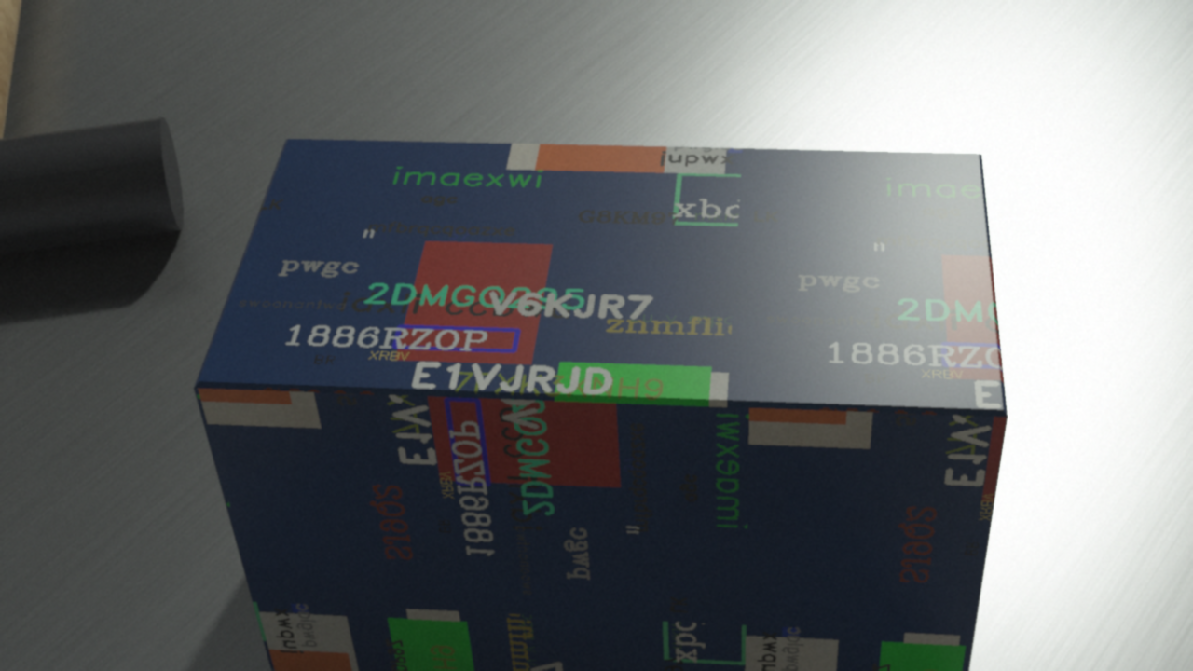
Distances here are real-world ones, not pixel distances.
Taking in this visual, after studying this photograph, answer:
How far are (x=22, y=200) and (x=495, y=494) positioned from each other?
17.4cm

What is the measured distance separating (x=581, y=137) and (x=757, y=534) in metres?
0.18

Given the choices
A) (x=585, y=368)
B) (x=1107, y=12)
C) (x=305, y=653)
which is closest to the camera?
(x=585, y=368)

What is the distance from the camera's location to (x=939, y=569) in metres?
0.30

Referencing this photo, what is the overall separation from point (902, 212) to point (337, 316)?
97 mm

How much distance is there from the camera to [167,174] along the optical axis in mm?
421

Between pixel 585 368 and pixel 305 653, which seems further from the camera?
pixel 305 653

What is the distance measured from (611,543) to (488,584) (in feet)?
0.08

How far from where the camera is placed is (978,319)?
0.29 m

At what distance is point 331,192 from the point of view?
0.32m

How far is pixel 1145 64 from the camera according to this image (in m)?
0.47

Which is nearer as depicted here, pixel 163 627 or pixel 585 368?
pixel 585 368

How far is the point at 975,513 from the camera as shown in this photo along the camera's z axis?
289 millimetres

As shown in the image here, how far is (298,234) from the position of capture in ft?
1.03

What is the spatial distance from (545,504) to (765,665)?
0.06m

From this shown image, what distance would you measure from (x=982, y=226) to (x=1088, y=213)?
0.13 meters

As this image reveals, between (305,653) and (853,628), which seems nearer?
(853,628)

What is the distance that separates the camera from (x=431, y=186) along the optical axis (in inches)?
12.63

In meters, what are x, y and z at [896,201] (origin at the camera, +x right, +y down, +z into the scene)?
(0.052, -0.023, 0.312)

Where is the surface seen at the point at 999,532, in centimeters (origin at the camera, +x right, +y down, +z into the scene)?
(7.9, 3.9, 35.4)

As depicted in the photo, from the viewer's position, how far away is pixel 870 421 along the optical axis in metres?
0.28

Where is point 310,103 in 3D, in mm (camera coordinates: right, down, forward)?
(-75, -60, 472)

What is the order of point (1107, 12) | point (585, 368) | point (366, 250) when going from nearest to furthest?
point (585, 368), point (366, 250), point (1107, 12)
